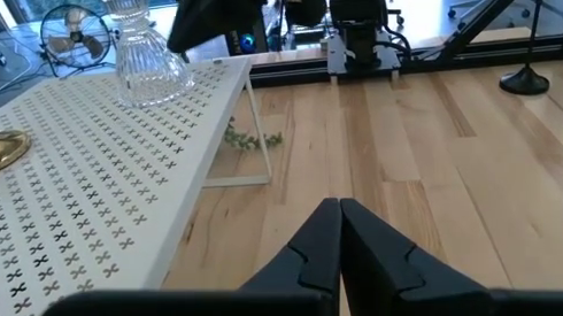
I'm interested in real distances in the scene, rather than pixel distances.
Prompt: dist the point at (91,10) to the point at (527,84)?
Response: ~422.2 centimeters.

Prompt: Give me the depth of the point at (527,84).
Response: ~54.0 centimeters.

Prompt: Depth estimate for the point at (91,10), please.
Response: ~382.4 centimeters.

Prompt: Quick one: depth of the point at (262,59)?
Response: ~82.2 centimeters.

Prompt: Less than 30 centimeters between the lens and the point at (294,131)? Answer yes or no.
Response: No.

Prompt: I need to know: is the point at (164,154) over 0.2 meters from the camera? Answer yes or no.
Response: Yes.

